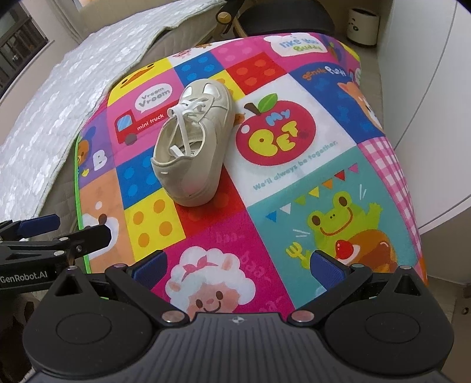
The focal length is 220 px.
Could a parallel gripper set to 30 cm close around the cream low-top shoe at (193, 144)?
yep
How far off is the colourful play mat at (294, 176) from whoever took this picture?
31.0 cm
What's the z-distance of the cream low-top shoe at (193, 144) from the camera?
29.4 cm
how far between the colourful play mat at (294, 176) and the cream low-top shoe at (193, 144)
15.1 cm
